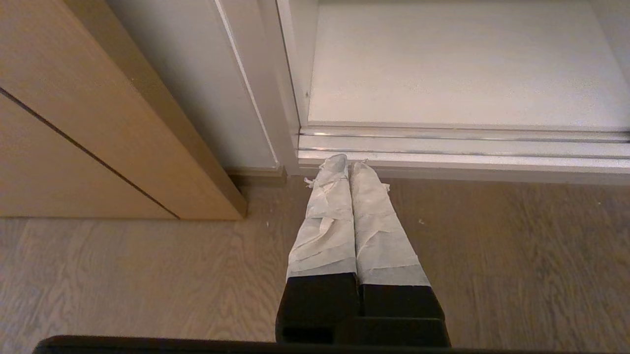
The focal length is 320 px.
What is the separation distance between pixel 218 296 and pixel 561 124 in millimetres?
878

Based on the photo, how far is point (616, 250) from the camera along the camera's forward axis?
69.4 cm

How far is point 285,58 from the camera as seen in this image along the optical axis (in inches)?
23.23

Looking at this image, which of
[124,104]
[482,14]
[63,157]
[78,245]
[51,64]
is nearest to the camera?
[51,64]

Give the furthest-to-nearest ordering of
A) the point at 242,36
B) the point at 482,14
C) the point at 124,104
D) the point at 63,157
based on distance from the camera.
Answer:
the point at 482,14
the point at 63,157
the point at 242,36
the point at 124,104

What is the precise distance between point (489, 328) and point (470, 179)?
331 mm

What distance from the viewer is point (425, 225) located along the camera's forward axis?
2.413 ft

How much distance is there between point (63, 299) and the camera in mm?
714

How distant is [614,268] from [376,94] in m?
0.64

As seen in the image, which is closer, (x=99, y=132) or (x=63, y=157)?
(x=99, y=132)

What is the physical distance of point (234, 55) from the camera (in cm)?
45.2

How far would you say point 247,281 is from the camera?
0.71 meters

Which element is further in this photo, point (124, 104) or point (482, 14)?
point (482, 14)

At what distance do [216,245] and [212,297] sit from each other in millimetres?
115

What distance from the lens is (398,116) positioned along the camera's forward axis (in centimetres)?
78.1

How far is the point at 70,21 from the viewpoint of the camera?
0.27 meters

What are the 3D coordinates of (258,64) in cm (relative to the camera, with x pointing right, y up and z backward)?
(-8.4, 17.1, -46.8)

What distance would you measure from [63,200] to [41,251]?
0.654 ft

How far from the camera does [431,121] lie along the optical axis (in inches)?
30.29

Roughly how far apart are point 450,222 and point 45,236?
97.7 centimetres

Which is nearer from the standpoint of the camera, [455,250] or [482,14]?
[455,250]

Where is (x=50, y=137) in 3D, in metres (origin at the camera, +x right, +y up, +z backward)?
(-0.372, 0.063, -0.447)

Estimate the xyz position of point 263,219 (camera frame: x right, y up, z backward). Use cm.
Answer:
(-12.5, -9.0, -76.9)
